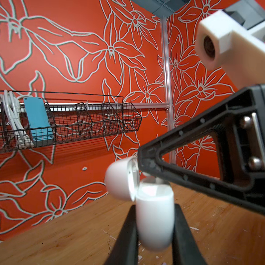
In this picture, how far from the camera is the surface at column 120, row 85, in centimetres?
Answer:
79.1 centimetres
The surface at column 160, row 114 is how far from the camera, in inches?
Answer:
38.6 inches
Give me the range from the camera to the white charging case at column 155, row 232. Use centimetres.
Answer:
6.9 centimetres
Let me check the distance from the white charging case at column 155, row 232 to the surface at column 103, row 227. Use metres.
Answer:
0.517 metres
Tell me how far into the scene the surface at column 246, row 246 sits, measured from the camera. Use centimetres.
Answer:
34.0 centimetres
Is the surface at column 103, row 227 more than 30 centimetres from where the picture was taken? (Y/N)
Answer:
Y
